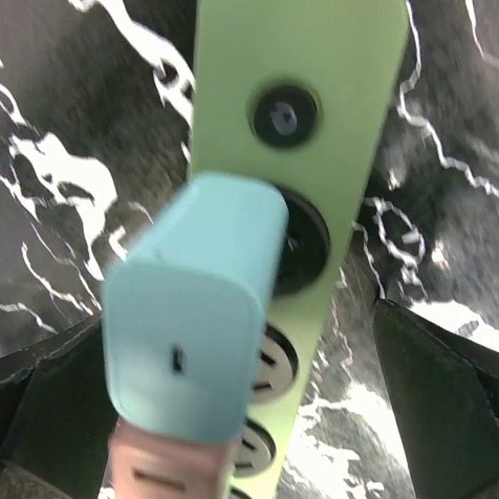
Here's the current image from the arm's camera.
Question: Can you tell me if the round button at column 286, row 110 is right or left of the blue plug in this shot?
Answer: right

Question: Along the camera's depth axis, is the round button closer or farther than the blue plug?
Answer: farther

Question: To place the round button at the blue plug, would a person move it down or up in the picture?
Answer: down

